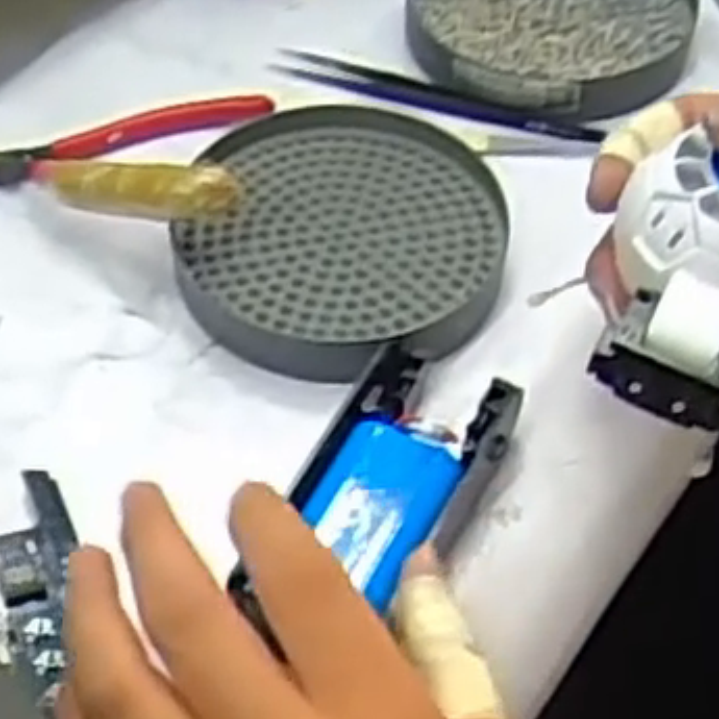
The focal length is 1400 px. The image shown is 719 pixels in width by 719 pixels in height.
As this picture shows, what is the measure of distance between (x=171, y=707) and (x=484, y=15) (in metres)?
0.35

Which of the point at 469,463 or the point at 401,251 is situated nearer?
the point at 469,463

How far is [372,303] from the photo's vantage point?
0.47 m

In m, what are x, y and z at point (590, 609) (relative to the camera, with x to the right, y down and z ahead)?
(0.069, 0.075, 0.429)

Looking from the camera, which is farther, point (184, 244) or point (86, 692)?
point (184, 244)

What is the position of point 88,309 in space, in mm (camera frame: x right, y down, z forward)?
(-92, -17, 469)

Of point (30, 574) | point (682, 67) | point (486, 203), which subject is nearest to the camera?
point (30, 574)

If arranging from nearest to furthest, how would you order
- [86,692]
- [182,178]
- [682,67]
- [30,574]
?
[86,692] → [30,574] → [182,178] → [682,67]

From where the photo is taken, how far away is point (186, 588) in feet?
1.06

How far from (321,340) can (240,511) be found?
0.405 ft

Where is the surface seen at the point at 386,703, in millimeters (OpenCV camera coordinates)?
(6, 74, 306)

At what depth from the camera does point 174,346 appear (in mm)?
464

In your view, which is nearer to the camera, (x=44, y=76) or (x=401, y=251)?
(x=401, y=251)

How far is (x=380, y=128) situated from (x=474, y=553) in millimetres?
176

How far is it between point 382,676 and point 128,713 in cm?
5.8

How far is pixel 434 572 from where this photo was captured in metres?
0.36

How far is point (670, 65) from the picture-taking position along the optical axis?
21.61 inches

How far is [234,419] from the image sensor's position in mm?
446

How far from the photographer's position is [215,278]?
18.44 inches

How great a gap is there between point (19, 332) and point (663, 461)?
213mm

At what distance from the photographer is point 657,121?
0.42 meters

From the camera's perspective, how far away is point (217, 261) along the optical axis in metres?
0.47

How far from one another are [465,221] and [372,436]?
11.2cm
